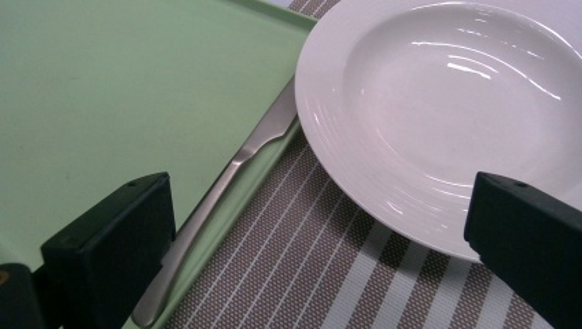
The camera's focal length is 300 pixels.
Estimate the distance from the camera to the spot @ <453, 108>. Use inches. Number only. 8.0
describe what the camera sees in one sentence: Between two dark gripper fingers, a metal knife lies along the edge of a green tray, next to an empty white dish on a striped brown and white surface.
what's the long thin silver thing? It's a metal table knife.
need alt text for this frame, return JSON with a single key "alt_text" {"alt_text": "Gripper view of a white dish on a striped surface, beside a green tray with a knife along its edge"}
